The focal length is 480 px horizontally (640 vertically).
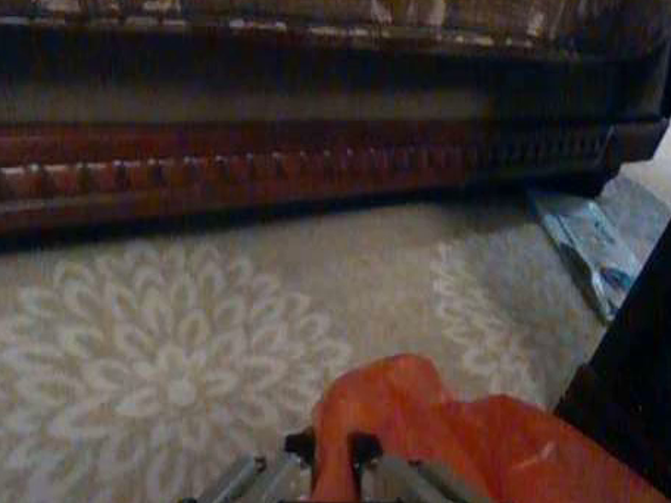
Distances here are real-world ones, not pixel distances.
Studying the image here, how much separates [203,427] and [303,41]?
1.058ft

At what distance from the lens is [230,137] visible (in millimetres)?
601

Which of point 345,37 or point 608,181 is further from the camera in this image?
point 608,181

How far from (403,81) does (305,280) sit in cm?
26.2

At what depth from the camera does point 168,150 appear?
1.838 ft

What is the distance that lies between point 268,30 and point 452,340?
1.387 ft

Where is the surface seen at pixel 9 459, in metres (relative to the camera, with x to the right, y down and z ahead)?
(-0.301, 0.144, 0.414)

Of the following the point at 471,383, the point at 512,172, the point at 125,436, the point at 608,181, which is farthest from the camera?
the point at 608,181

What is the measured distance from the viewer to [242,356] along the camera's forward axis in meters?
0.578

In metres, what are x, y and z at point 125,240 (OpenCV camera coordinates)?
(-0.296, -0.012, 0.661)

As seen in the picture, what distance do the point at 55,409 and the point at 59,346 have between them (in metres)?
0.071

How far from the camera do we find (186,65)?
0.534 metres

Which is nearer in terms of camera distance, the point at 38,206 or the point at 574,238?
the point at 38,206

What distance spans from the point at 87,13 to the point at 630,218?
48.19 inches

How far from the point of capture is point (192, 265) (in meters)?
0.667

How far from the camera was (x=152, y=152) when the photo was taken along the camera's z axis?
21.66 inches

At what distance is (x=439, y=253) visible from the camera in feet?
2.839

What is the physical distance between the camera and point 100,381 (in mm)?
498

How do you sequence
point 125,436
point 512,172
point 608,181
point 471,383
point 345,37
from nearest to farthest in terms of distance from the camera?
point 125,436, point 345,37, point 471,383, point 512,172, point 608,181

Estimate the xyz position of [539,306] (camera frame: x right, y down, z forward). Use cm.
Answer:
(34.6, 7.1, 83.3)

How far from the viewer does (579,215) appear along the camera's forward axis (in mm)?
1117

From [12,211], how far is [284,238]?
1.255 feet

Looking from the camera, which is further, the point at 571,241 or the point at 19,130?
the point at 571,241
